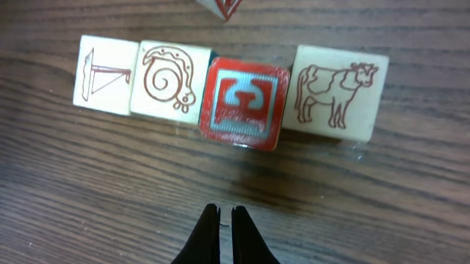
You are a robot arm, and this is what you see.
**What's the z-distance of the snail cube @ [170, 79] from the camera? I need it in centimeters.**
around 9 cm

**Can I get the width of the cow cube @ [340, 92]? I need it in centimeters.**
around 3 cm

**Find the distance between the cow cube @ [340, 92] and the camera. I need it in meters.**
around 0.08 m

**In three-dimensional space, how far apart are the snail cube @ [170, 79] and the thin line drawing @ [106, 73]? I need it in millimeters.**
around 29 mm

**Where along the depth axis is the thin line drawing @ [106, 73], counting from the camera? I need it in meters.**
around 0.10 m

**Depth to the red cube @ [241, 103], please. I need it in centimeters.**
around 9 cm

